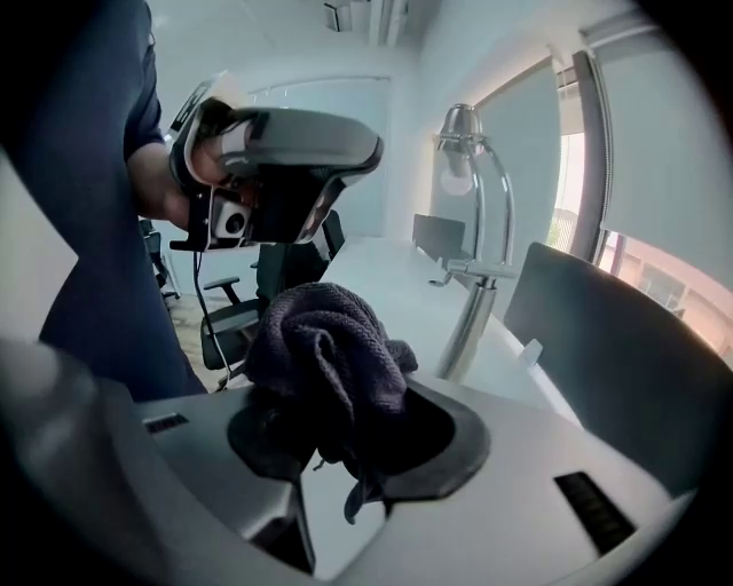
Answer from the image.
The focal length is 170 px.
Question: which is deeper the surface at column 519, row 332 or the surface at column 517, row 240
Answer: The more distant is the surface at column 517, row 240.

Question: which is deeper the surface at column 459, row 173 or the surface at column 243, row 285
Answer: The more distant is the surface at column 243, row 285.

Question: which is deeper the surface at column 485, row 337 or the surface at column 433, row 173
Answer: The more distant is the surface at column 433, row 173.

Question: distance camera the surface at column 471, row 346
Roughly is fine.
Answer: I'd estimate 15 cm.

Question: The surface at column 243, row 285 to the surface at column 459, row 173, how far? Roughly is fine.
Answer: About 235 cm apart.

